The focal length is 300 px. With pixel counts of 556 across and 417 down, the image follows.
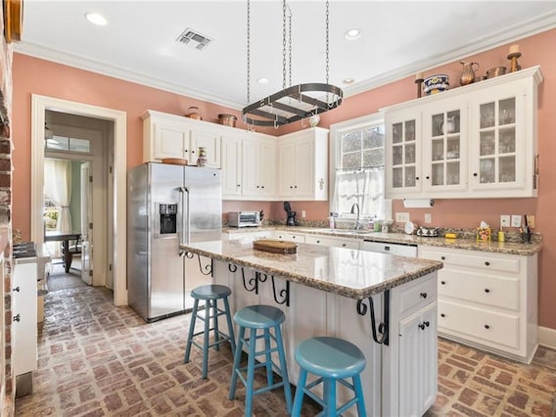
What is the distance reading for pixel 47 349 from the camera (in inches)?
103

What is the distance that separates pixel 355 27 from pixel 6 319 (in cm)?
338

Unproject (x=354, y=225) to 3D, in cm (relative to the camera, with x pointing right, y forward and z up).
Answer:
(110, 430, -25)

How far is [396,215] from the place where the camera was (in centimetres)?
379

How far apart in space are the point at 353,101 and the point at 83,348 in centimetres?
431

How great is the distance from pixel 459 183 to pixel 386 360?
222cm

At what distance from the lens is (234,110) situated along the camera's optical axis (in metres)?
4.94

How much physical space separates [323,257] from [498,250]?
1606 millimetres

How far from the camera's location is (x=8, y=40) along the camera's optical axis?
1.16 meters

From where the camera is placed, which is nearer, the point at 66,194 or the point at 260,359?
the point at 260,359

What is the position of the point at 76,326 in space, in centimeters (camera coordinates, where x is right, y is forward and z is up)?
(-212, 312, -124)

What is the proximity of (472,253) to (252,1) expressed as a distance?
9.40 ft

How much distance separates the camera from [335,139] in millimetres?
4539

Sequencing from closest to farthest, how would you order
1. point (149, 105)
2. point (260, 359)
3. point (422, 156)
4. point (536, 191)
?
point (260, 359)
point (536, 191)
point (422, 156)
point (149, 105)

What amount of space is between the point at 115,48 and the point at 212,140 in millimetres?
1542

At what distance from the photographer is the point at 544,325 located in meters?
2.75

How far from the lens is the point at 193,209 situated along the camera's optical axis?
3.60 m

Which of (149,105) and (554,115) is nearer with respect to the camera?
(554,115)

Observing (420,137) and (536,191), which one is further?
(420,137)

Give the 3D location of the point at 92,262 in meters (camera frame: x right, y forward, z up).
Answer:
(-2.95, 4.72, -0.87)

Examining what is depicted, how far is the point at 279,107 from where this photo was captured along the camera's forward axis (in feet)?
7.40

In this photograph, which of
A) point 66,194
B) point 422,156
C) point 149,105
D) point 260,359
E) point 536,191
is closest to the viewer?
point 260,359

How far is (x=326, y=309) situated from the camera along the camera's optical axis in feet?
5.84
